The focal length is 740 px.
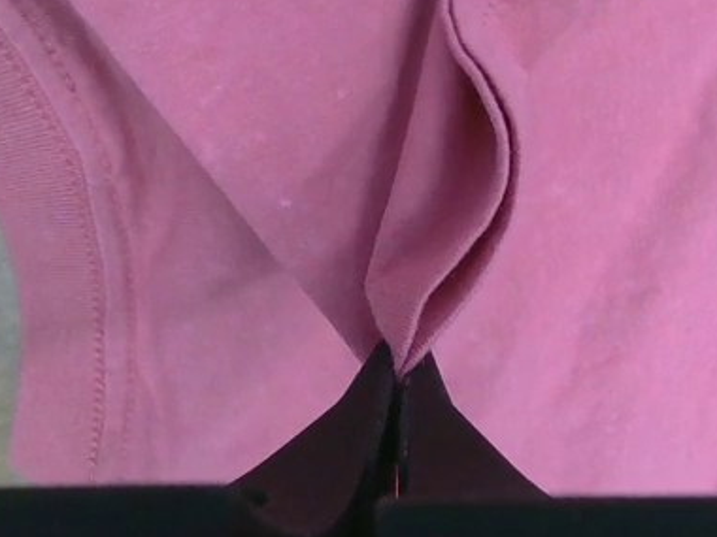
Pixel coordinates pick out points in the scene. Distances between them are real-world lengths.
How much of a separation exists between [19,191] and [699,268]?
19.1 centimetres

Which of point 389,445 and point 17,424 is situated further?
point 17,424

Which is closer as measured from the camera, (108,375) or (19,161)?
(19,161)

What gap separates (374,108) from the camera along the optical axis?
0.191 meters

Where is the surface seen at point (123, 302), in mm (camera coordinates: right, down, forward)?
(-59, 9, 193)

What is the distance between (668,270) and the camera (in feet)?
0.724

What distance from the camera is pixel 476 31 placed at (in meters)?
0.181

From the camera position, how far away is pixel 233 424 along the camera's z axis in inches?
8.45

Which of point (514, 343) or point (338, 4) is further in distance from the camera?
point (514, 343)

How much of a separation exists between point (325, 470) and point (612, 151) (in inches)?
5.86

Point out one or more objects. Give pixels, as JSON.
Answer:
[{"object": "shirt", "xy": [429, 272]}]

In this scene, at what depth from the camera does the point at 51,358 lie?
0.197m

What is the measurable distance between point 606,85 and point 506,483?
141 mm

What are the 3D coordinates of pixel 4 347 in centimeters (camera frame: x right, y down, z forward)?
(-8.9, 2.0, 19.5)

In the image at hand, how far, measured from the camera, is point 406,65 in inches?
7.39

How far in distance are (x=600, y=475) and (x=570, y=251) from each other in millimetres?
90

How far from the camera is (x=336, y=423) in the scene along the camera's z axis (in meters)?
0.101

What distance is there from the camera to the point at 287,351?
0.208 m
